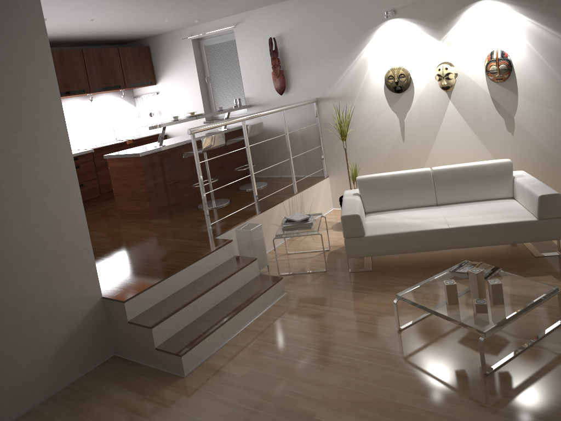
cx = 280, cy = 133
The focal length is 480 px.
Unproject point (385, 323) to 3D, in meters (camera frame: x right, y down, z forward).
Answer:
(0.74, 1.35, 3.40)

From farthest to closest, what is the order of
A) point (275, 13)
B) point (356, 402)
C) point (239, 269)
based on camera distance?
point (275, 13) > point (239, 269) > point (356, 402)

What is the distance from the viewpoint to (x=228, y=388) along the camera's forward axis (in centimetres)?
295

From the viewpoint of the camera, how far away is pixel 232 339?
3521 millimetres

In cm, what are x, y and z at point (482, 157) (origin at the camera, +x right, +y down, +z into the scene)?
(220, 26, 523)

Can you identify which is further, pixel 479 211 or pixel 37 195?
pixel 479 211

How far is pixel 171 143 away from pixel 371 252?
2.91 m

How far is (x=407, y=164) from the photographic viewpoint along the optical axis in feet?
18.8

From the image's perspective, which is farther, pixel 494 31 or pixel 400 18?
pixel 400 18

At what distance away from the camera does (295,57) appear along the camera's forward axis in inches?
249

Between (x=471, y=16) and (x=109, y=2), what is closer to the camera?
(x=109, y=2)

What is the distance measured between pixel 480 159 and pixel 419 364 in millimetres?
2927

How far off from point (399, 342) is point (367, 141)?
10.2 feet

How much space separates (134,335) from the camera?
11.1ft

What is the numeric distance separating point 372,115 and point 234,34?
2.45 m

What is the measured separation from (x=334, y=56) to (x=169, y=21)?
227 cm

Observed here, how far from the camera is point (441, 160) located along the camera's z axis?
5485 millimetres

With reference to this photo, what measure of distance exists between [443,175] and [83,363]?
134 inches

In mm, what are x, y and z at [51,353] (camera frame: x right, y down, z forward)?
(-1522, 1464, 3193)

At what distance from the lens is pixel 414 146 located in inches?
222

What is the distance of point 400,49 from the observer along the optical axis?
18.1 ft

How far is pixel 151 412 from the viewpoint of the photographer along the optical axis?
284cm

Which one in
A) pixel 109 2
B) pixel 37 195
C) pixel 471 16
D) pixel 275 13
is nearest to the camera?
pixel 37 195
